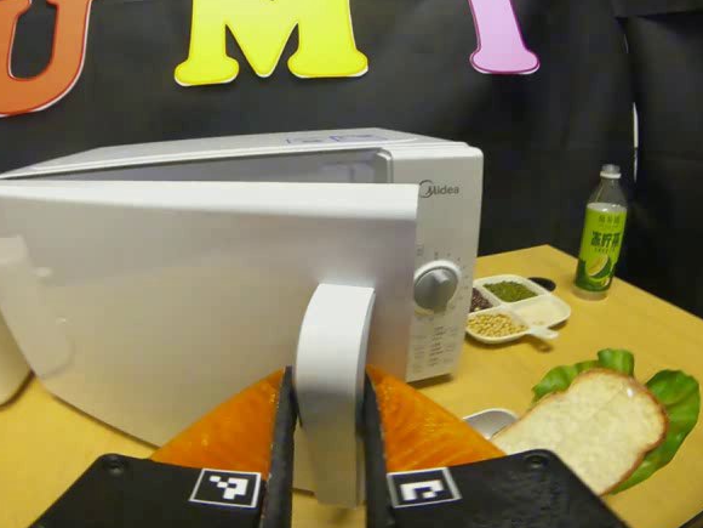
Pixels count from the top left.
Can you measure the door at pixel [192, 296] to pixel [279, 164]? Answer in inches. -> about 5.6 inches
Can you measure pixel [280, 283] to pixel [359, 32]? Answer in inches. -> about 26.3 inches
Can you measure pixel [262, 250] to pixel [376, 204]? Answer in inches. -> about 1.8 inches
